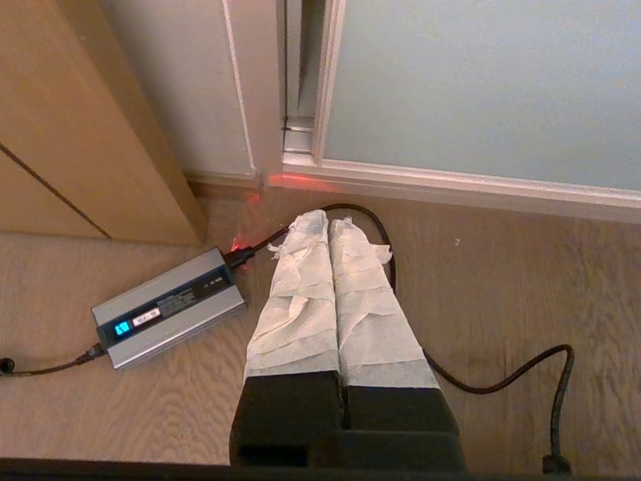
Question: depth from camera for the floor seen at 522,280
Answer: Approximately 80 centimeters.

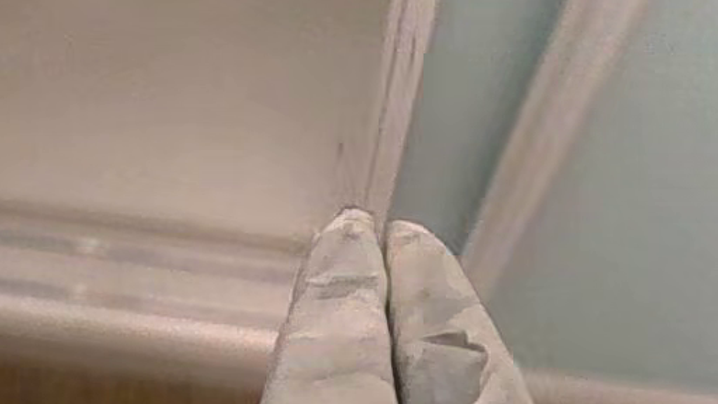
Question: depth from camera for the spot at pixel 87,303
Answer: Approximately 71 centimeters.

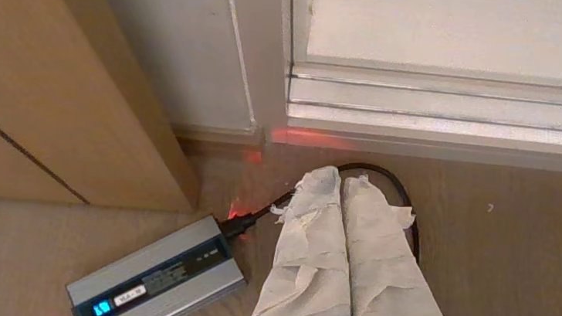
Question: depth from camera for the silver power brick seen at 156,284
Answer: Approximately 68 centimeters.

